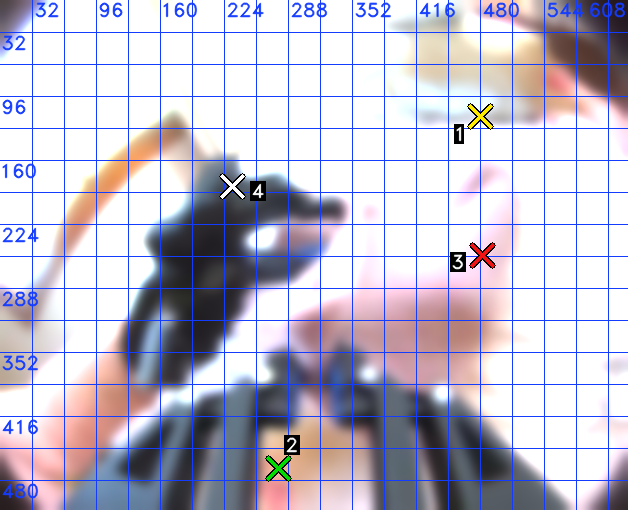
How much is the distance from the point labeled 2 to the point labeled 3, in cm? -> 23.3 centimetres.
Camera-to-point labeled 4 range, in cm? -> 15.1 centimetres.
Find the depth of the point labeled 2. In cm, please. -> 15.9 centimetres.
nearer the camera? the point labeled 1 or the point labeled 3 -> The point labeled 3.
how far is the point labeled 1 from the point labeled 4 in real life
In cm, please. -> 61.5 centimetres.
